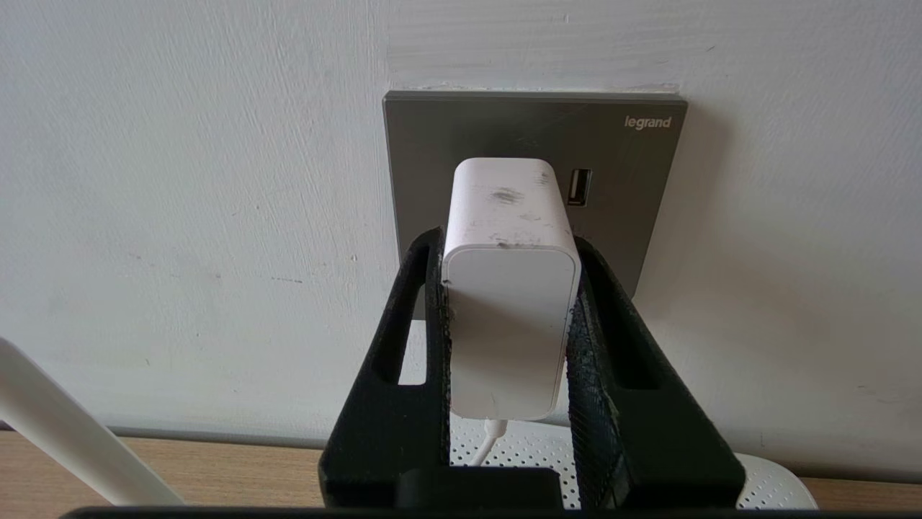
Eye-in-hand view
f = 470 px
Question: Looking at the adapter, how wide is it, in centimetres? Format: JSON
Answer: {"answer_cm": 2.9}

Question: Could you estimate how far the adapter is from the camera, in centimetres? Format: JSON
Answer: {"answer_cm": 10.5}

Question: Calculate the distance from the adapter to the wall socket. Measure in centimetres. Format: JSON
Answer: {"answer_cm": 6.1}

